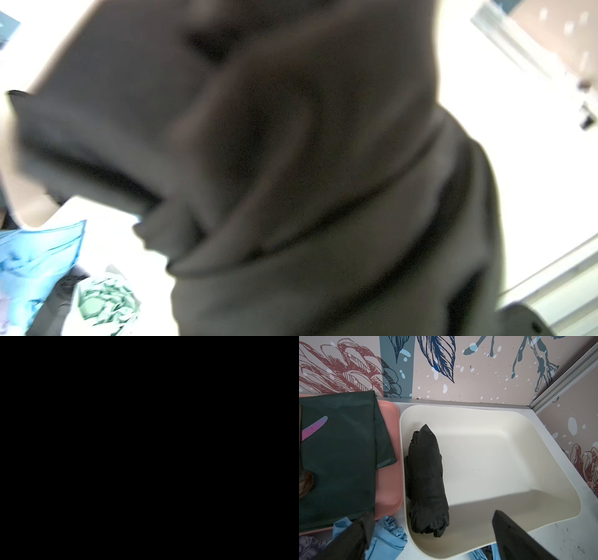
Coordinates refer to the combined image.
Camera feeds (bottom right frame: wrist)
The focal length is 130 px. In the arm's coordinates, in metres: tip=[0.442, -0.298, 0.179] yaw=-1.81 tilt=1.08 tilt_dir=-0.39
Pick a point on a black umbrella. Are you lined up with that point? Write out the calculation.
Black umbrella: at (426, 479)
Spot straight below the gripper: (413, 525)
Error right in the image ≈ 0.012 m
Error up in the image ≈ 0.063 m
Image right, in the arm's axes = (cos(yaw), sin(yaw)) = (cos(-1.81), sin(-1.81)) = (-0.237, -0.972)
Image up, in the arm's axes = (-sin(yaw), cos(yaw)) = (0.972, -0.237)
Move = error right × image right + error up × image up = 0.012 × (-0.237, -0.972) + 0.063 × (0.972, -0.237) = (0.058, -0.027) m
New position = tip + move = (0.442, -0.298) + (0.058, -0.027) = (0.500, -0.325) m
Distance to move = √(0.058² + (-0.027)²) = 0.064 m
Lined up (within 0.02 m)? 0.064 ≥ 0.02, so no
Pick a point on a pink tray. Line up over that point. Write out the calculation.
Pink tray: at (390, 433)
Spot straight below the gripper: (413, 525)
Error right in the image ≈ -0.068 m
Error up in the image ≈ 0.184 m
Image right, in the arm's axes = (cos(yaw), sin(yaw)) = (cos(-1.81), sin(-1.81)) = (-0.237, -0.972)
Image up, in the arm's axes = (-sin(yaw), cos(yaw)) = (0.972, -0.237)
Move = error right × image right + error up × image up = -0.068 × (-0.237, -0.972) + 0.184 × (0.972, -0.237) = (0.195, 0.022) m
New position = tip + move = (0.442, -0.298) + (0.195, 0.022) = (0.637, -0.276) m
Distance to move = √(0.195² + 0.022²) = 0.196 m
Lined up already (within 0.02 m)? 0.196 ≥ 0.02, so no
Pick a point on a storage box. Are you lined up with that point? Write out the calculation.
Storage box: at (489, 462)
Spot straight below the gripper: (413, 525)
Error right in the image ≈ 0.199 m
Error up in the image ≈ 0.144 m
Image right, in the arm's axes = (cos(yaw), sin(yaw)) = (cos(-1.81), sin(-1.81)) = (-0.237, -0.972)
Image up, in the arm's axes = (-sin(yaw), cos(yaw)) = (0.972, -0.237)
Move = error right × image right + error up × image up = 0.199 × (-0.237, -0.972) + 0.144 × (0.972, -0.237) = (0.093, -0.228) m
New position = tip + move = (0.442, -0.298) + (0.093, -0.228) = (0.535, -0.526) m
Distance to move = √(0.093² + (-0.228)²) = 0.246 m
Lined up (within 0.02 m)? 0.246 ≥ 0.02, so no
